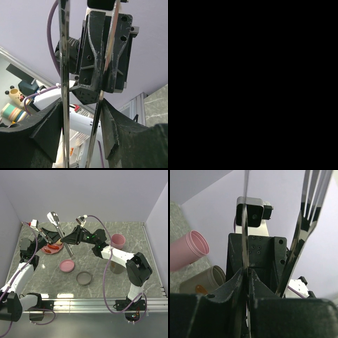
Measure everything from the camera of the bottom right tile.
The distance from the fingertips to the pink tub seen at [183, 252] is 16.4 inches.
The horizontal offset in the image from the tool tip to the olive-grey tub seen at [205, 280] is 6.5 inches to the left.
